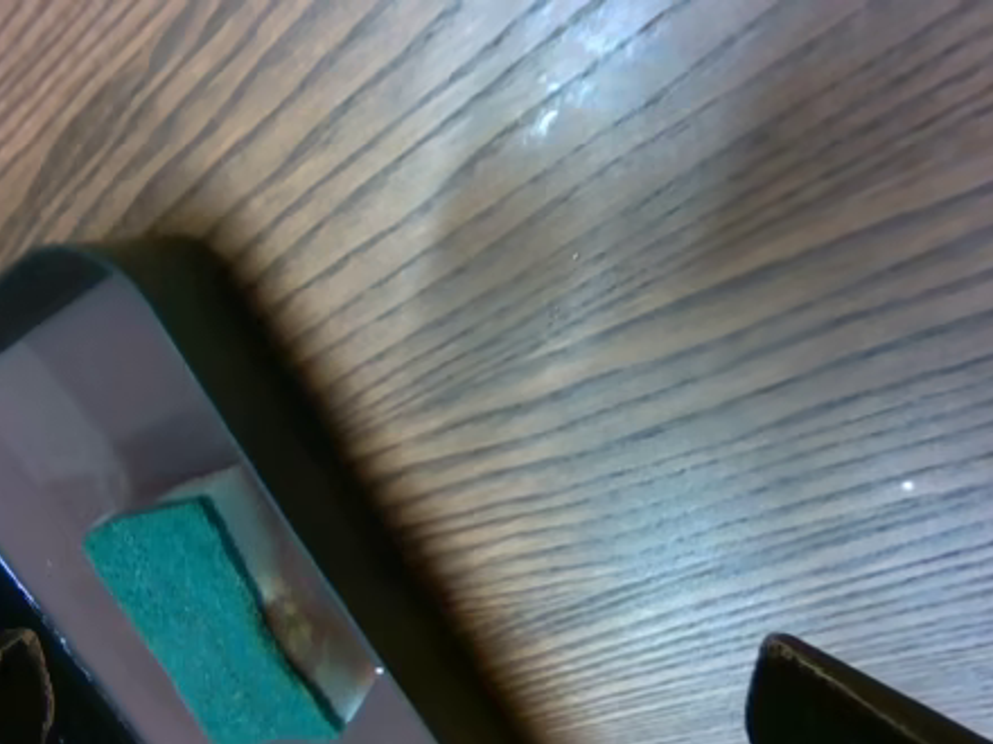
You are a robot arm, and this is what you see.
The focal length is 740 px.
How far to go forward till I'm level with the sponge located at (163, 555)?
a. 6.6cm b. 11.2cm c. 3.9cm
b. 11.2cm
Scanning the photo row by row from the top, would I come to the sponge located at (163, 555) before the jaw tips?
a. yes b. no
a. yes
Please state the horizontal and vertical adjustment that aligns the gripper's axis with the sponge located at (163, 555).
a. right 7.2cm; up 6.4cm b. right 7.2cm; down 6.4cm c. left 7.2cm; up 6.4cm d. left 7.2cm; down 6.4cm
d. left 7.2cm; down 6.4cm
